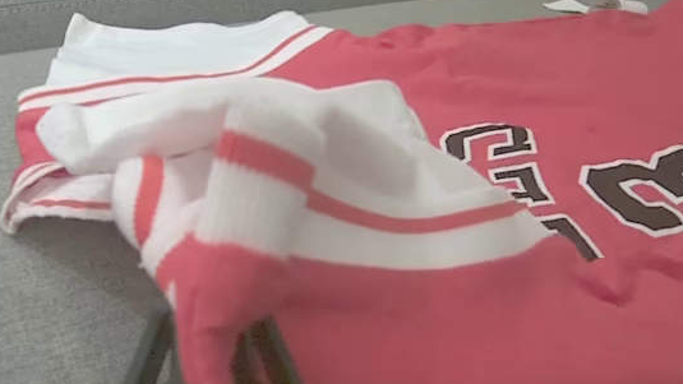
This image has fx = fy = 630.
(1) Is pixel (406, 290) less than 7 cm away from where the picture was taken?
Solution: nope
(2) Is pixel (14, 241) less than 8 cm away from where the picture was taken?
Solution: nope
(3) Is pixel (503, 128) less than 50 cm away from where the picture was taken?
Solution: yep
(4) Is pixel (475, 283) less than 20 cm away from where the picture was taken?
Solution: yep
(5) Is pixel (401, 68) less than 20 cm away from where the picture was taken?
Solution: nope
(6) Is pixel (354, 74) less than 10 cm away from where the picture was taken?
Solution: nope
